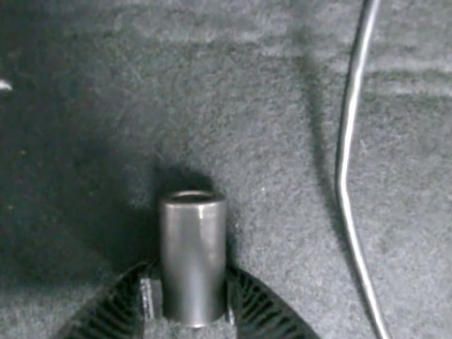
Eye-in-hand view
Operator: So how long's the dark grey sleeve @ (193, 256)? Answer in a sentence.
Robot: It's about 3.8 centimeters long.
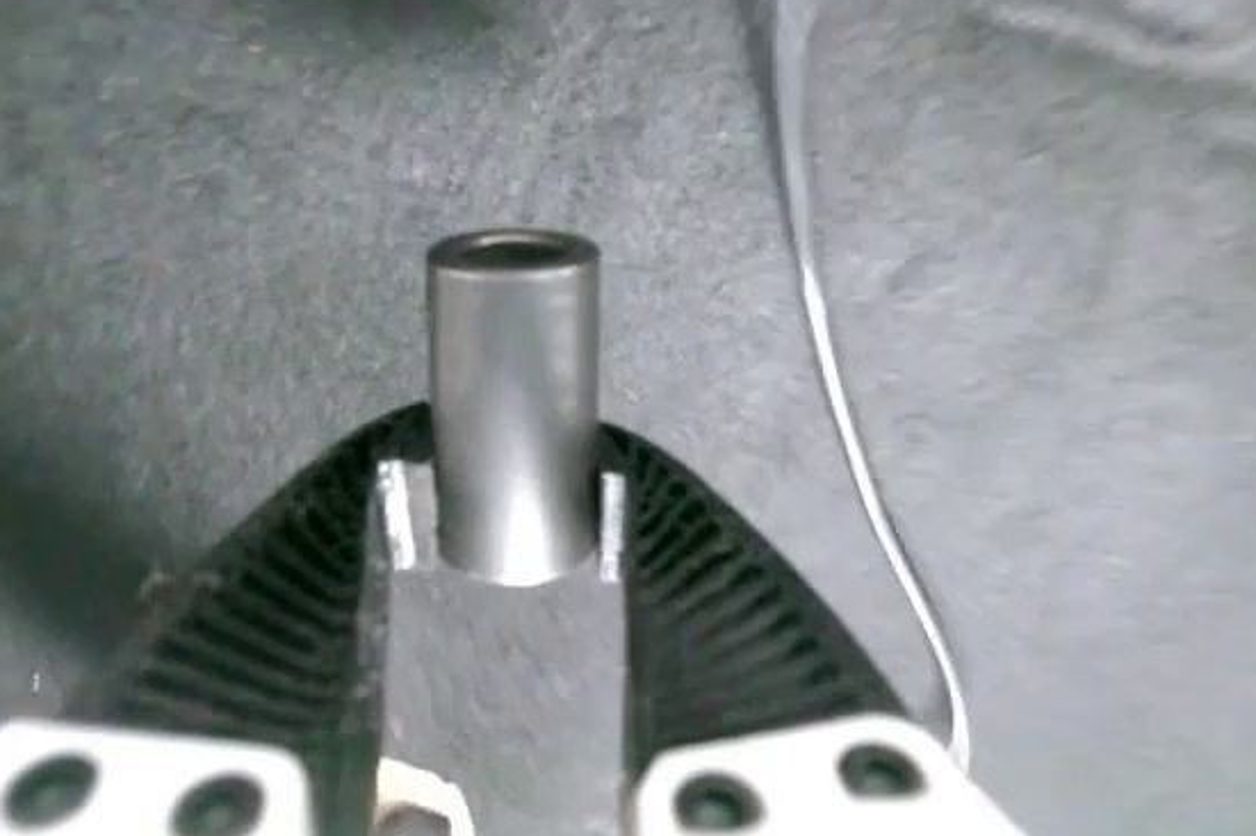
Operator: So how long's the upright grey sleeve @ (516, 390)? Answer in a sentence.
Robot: It's about 3.9 centimeters long.
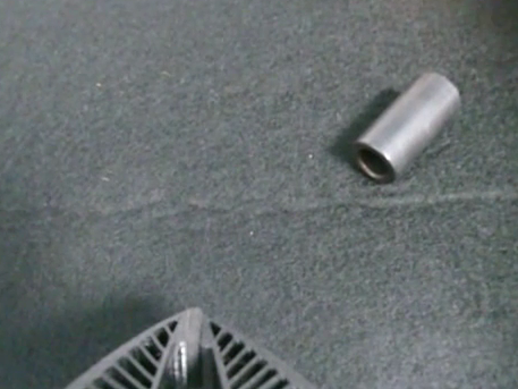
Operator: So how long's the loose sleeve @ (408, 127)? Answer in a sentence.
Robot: It's about 4.0 centimeters long.
